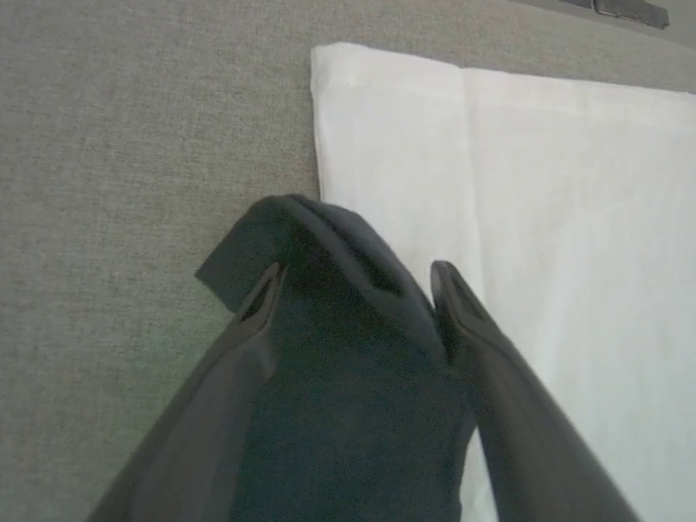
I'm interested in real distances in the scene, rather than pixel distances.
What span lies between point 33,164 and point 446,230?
0.506 feet

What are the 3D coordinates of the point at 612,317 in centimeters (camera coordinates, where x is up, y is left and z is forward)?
(-2.4, -11.4, 15.1)

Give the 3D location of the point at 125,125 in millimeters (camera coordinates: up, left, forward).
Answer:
(50, 82, 128)

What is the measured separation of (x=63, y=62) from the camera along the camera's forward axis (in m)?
0.127

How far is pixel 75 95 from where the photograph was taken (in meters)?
0.126

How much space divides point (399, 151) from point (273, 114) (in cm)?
5.2

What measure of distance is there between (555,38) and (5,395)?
0.898ft

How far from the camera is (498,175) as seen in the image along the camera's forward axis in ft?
0.490

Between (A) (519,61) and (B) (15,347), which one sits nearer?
(B) (15,347)

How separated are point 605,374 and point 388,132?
0.445ft

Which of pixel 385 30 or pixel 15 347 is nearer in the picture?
pixel 15 347

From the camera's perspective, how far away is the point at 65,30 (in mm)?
128

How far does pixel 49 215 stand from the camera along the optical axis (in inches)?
4.77

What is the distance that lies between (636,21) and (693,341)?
0.774 metres

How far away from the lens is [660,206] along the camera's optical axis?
163mm

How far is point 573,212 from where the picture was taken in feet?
0.504

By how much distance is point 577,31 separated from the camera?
0.174m

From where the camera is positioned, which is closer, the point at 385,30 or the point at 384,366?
the point at 384,366

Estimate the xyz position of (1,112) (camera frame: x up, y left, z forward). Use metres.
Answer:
(0.054, 0.126, 0.122)

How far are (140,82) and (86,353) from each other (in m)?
0.100

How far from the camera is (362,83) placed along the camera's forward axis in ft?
0.469
